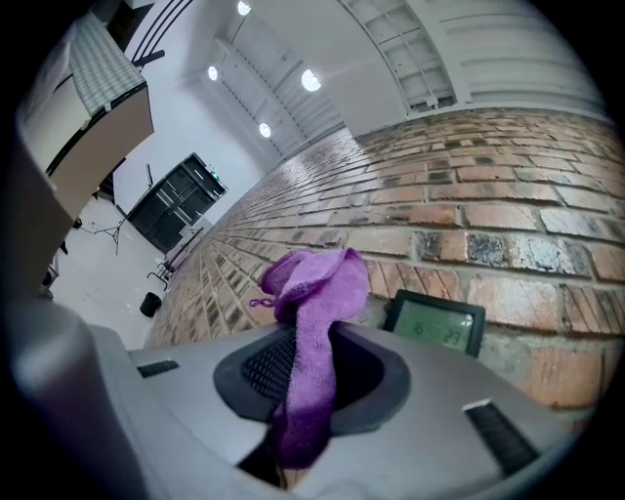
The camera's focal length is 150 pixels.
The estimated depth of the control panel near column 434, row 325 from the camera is 99 millimeters.
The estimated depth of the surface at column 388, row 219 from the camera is 237 millimeters.
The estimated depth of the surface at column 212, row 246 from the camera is 1244 millimeters.
